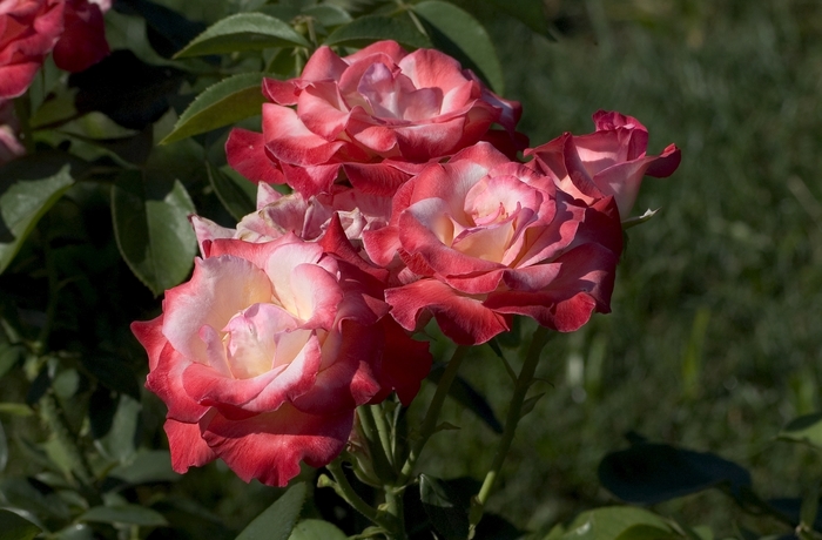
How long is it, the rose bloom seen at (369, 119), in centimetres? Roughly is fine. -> My estimate is 9 cm.
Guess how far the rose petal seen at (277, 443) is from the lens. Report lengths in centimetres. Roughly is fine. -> Depth: 43 cm.
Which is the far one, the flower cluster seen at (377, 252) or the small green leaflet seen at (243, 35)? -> The small green leaflet sits farther back.
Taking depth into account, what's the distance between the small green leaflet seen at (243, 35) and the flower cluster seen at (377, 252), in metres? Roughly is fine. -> Around 0.14 m.
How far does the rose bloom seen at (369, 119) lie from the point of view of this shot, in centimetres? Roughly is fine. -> Roughly 48 cm from the viewpoint.
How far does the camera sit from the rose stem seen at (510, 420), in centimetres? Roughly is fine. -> 49 cm.
